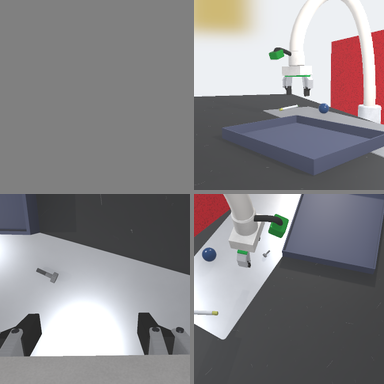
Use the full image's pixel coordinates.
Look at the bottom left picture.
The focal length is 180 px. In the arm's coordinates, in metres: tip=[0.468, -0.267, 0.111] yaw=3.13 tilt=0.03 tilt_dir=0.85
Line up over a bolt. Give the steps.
Bolt: pixel (48, 274)
Going straight down, the gripper lands at: (94, 287)
Error right in the picture ≈ -0.051 m
Error up in the picture ≈ 0.018 m
Picture right, in the arm's axes = (cos(yaw), sin(yaw)) = (cos(3.13), sin(3.13)) = (-1.000, 0.012)
Picture up, in the arm's axes = (-sin(yaw), cos(yaw)) = (-0.012, -1.000)
Move = error right * picture right + error up * picture up = -0.051 * (-1.000, 0.012) + 0.018 * (-0.012, -1.000) = (0.051, -0.019) m
Goal = tip + move = (0.468, -0.267) + (0.051, -0.019) = (0.519, -0.286) m
Distance to move = sqrt(0.051^2 + (-0.019)^2) = 0.054 m
Lined up to begin with (within 0.02 m)? 0.054 >= 0.02, so no
